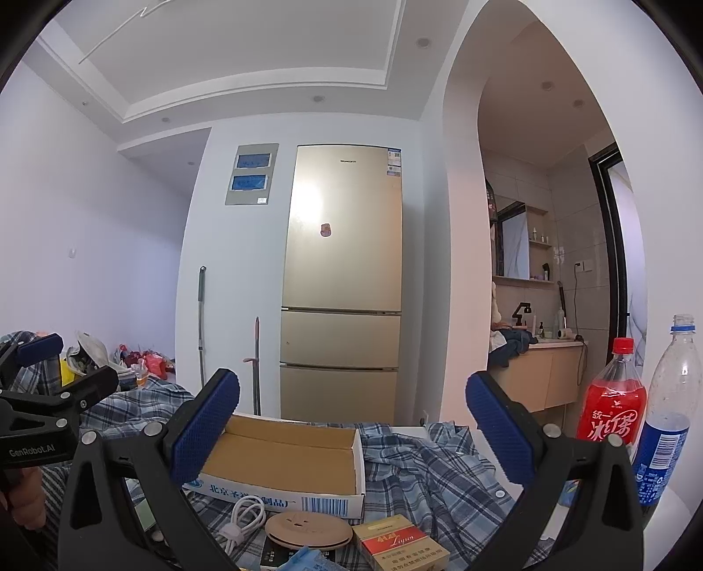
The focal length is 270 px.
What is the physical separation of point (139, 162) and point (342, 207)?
9.205ft

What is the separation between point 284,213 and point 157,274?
2356 mm

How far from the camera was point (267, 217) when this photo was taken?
1.71 m

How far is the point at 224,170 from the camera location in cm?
173.0

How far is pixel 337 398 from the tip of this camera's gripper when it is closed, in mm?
1096

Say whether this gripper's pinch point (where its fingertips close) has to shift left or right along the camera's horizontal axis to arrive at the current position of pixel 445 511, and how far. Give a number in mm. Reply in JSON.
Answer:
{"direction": "right", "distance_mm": 104}

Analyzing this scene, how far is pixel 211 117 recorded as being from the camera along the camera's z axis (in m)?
1.71

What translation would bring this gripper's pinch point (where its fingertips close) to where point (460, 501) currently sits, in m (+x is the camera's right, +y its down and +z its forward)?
(0.121, 0.194, 0.085)

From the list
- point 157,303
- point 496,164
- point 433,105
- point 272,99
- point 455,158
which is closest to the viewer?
point 455,158

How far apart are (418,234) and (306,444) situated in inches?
62.34

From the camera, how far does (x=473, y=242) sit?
4.180 feet

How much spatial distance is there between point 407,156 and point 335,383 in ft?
5.30

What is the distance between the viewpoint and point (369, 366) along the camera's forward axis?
3.773ft

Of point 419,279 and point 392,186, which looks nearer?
point 392,186

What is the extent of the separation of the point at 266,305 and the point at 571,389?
2.08 metres

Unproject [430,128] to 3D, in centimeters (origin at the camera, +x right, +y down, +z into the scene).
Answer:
(54.5, -112.6, 153.3)

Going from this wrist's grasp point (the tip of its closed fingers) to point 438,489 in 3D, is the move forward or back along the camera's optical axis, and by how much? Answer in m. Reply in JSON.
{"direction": "forward", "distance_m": 0.128}

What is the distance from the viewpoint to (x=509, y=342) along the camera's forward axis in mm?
1213

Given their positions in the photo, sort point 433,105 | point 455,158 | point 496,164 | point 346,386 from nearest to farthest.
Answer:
point 346,386, point 455,158, point 433,105, point 496,164

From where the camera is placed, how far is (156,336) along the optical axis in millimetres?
2812

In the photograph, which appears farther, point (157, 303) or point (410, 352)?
point (157, 303)

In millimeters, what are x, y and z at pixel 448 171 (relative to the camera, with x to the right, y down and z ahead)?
(535, -667, 1299)

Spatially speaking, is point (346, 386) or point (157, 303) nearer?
point (346, 386)

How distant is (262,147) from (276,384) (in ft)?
5.57

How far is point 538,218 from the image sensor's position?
171.9 centimetres

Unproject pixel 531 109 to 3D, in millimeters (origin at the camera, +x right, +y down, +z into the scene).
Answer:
(1223, -1242, 1191)

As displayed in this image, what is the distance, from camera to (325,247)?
118.3cm
